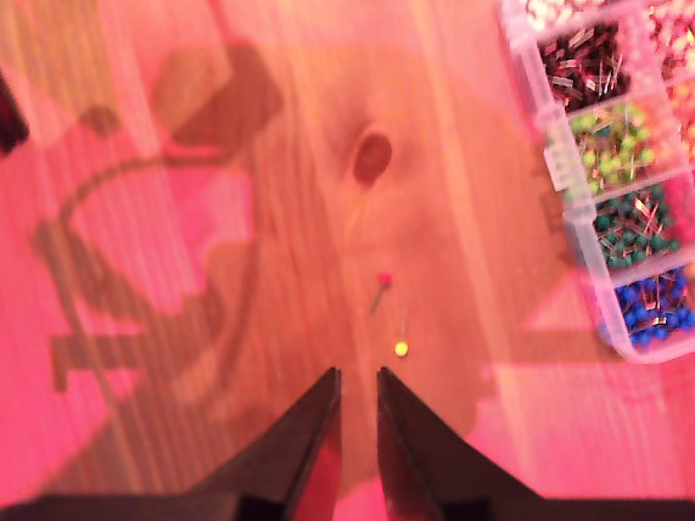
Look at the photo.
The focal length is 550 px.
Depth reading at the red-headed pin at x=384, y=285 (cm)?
17.7cm

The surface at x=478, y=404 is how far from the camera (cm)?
17.9cm

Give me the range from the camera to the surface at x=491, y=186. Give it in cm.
17.6cm

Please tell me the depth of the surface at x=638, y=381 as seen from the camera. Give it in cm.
17.9cm

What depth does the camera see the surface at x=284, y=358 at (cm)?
17.8cm

